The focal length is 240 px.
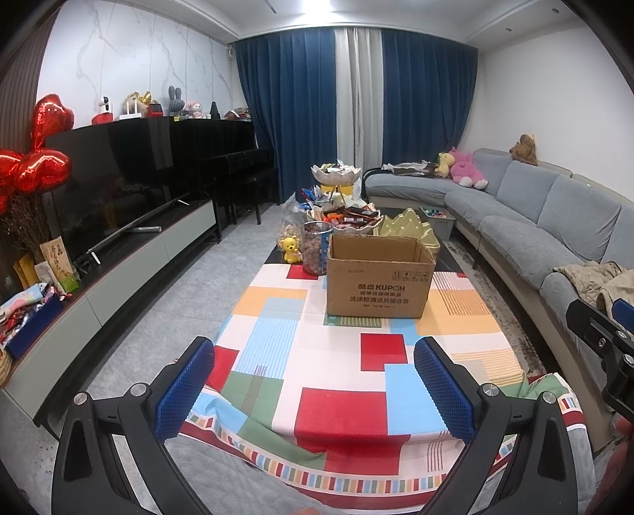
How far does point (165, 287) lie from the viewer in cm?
141.5

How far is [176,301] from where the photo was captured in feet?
4.23

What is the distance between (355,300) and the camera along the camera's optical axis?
21.04 inches

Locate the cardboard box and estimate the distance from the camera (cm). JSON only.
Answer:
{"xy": [378, 277], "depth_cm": 49.8}

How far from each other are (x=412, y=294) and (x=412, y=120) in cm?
274.9

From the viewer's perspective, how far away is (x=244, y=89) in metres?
2.36

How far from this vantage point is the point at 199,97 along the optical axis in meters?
1.84

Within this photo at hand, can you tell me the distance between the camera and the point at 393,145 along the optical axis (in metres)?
2.55

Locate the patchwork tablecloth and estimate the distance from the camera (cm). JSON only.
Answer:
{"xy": [337, 408], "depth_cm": 36.2}

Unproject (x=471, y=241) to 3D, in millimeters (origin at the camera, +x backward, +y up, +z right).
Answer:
(-1519, 208, 1156)

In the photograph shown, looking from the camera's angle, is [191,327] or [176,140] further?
[176,140]

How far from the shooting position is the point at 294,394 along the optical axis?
0.39 m

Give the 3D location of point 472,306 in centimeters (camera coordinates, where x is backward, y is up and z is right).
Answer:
(-56.3, -10.3, 43.5)

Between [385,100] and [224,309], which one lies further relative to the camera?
[385,100]

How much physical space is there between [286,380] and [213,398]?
146 millimetres

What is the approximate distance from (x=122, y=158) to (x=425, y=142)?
304.3 centimetres

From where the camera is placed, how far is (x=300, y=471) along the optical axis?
297mm

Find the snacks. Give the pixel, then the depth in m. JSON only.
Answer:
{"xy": [348, 216], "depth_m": 0.815}

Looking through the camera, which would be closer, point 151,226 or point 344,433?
point 344,433

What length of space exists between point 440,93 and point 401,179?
144.3 centimetres
